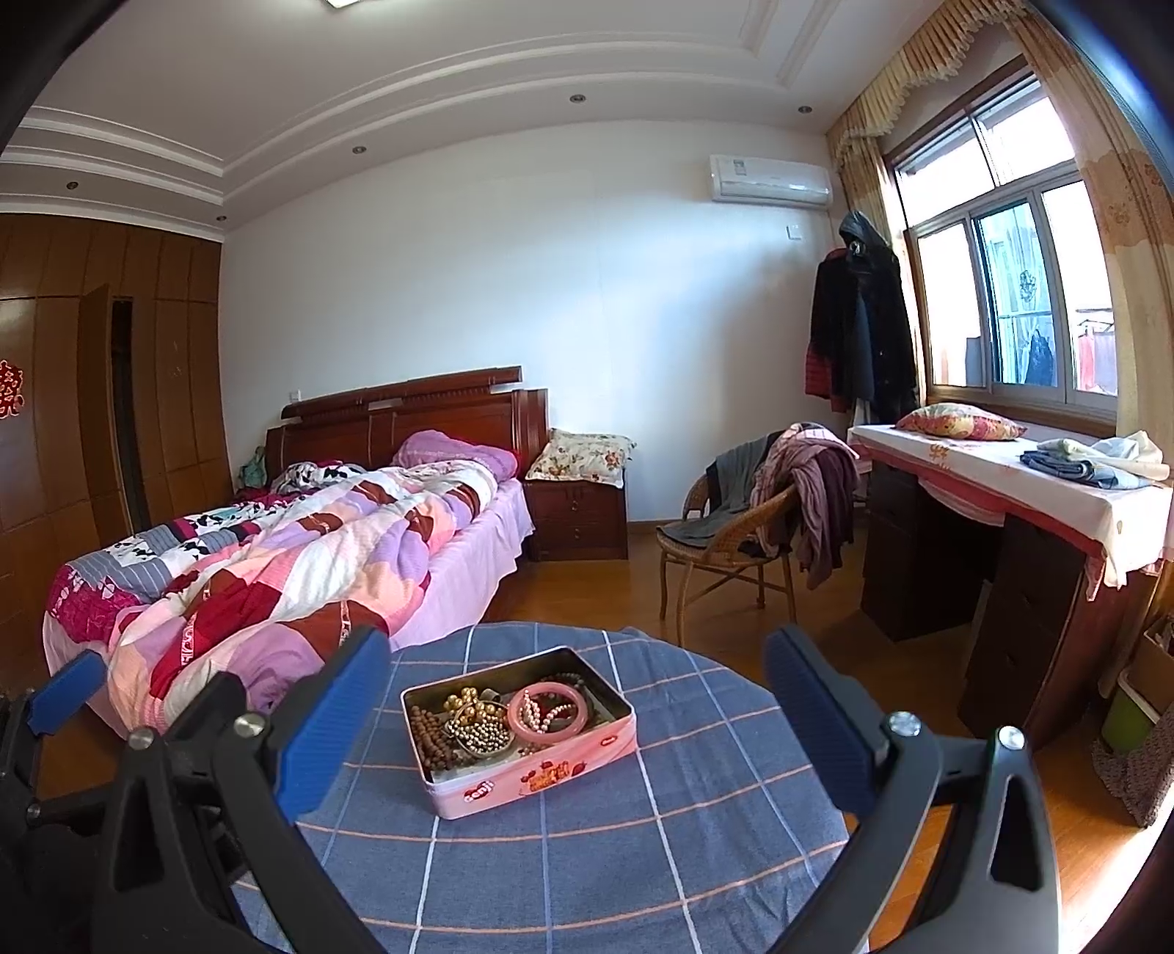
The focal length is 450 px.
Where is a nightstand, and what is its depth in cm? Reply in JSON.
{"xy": [580, 518], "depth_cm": 237.7}
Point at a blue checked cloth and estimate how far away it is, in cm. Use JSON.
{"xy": [698, 842], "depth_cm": 25.7}
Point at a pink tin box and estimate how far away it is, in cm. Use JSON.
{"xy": [511, 776], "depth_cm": 31.7}
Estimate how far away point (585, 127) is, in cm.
218.0
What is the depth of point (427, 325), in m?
2.58
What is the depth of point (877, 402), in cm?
178.6
